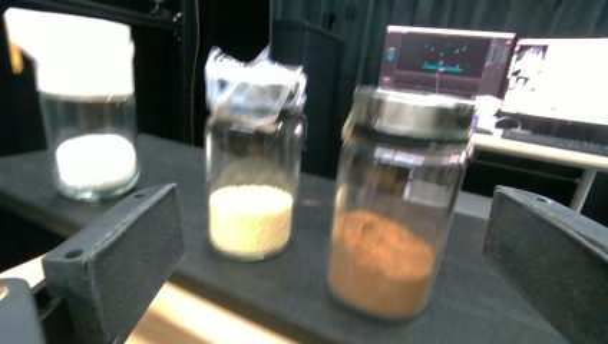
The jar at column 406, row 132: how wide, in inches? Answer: Something like 2.1 inches.
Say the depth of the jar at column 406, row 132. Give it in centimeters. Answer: Its depth is about 12.6 centimeters.
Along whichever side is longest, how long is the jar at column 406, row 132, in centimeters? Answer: Around 10.5 centimeters, longest side.
